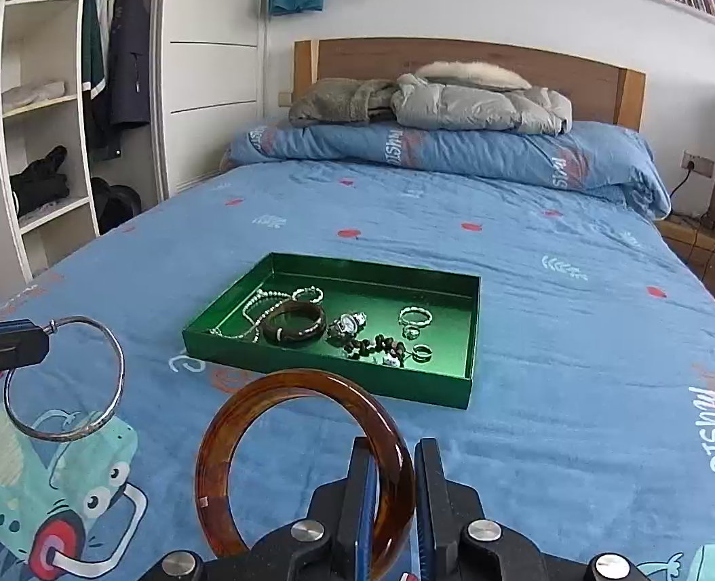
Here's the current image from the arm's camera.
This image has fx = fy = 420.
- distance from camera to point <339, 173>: 1.25 m.
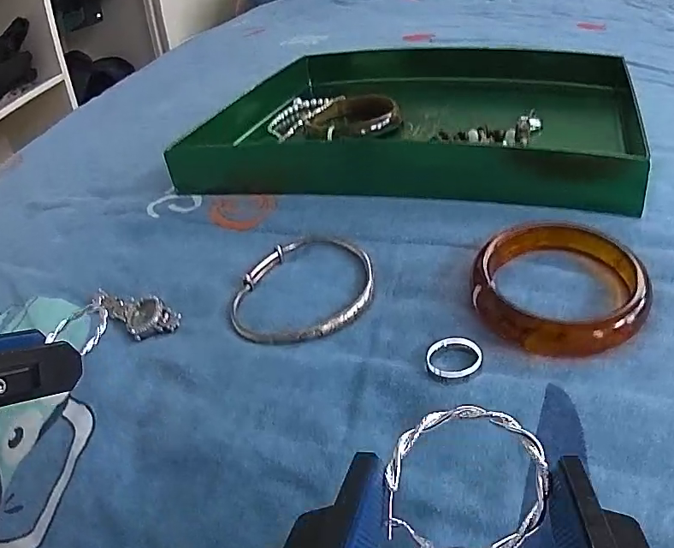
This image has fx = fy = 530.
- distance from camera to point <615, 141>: 0.31 m.
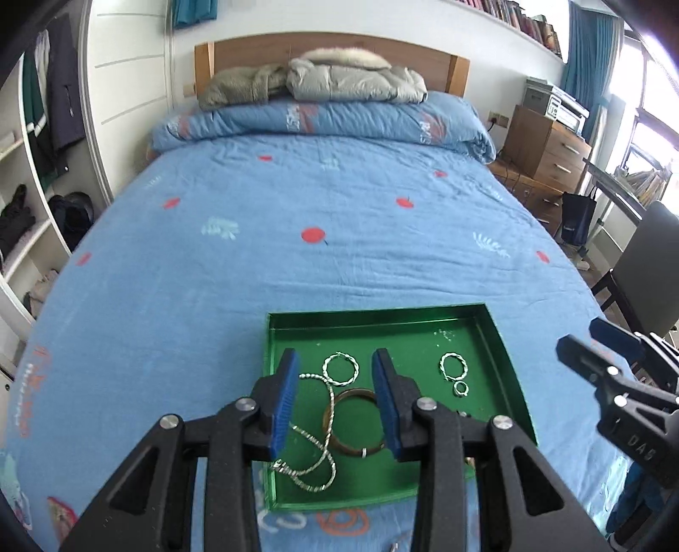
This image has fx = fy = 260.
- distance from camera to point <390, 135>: 0.91 m.
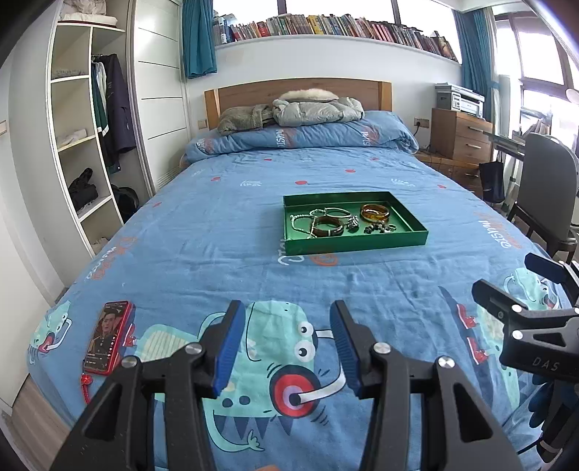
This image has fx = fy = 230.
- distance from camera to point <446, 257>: 0.38 m.
